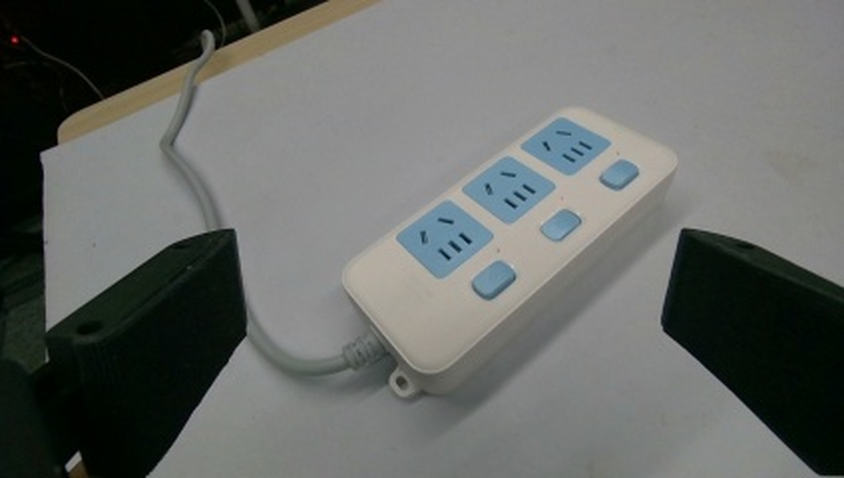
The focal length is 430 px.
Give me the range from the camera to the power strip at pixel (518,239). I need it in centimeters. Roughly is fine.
19 cm
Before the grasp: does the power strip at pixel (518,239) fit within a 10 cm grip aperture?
yes
